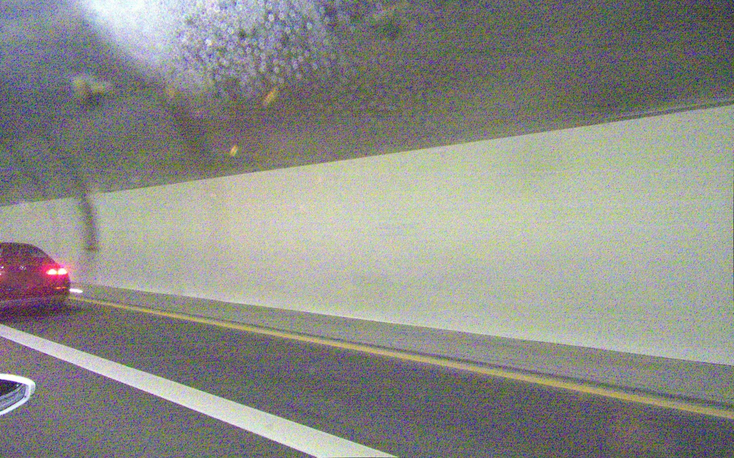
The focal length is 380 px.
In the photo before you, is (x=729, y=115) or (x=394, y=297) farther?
(x=394, y=297)

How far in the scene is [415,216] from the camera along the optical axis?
22.2ft

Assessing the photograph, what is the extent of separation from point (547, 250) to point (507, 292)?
85cm

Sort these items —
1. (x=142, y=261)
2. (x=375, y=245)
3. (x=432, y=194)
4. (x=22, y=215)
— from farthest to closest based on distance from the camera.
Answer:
(x=22, y=215) → (x=142, y=261) → (x=375, y=245) → (x=432, y=194)

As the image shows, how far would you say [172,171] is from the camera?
10.2m

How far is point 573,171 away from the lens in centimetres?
542

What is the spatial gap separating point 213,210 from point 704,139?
31.7 ft

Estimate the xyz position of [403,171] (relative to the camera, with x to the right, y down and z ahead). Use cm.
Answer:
(65, -112, 672)

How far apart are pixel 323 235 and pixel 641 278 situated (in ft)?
17.9

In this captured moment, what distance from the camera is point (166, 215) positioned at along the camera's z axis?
10.9m

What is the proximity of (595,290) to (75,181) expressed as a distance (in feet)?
52.1

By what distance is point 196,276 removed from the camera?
10.0 metres

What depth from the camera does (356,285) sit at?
7.34 metres

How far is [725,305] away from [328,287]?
6.01 m

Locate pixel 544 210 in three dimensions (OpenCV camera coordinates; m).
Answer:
(2.68, -0.38, 5.68)

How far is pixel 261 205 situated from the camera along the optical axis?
883 cm

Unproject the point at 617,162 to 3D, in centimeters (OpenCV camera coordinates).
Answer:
(340, -97, 511)

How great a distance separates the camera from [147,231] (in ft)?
37.7

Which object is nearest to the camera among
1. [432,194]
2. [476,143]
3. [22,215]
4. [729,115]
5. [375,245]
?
[729,115]

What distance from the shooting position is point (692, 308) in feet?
15.4

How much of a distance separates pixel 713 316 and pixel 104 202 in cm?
1553

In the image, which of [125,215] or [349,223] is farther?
[125,215]

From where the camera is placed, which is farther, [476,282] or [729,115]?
[476,282]
